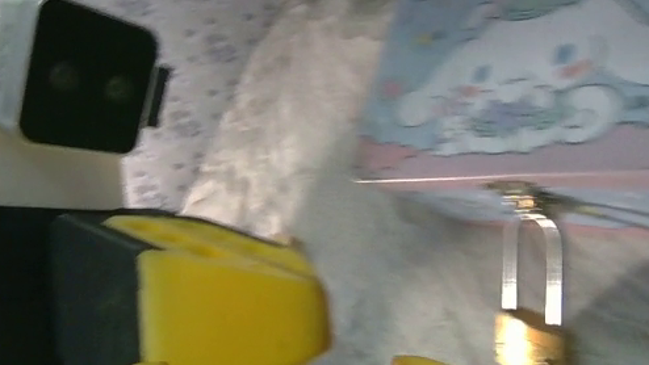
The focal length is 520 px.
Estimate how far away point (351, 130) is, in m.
0.41
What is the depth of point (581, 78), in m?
0.17
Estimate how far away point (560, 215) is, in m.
0.21
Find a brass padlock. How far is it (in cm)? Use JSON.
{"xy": [532, 339], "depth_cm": 20.9}
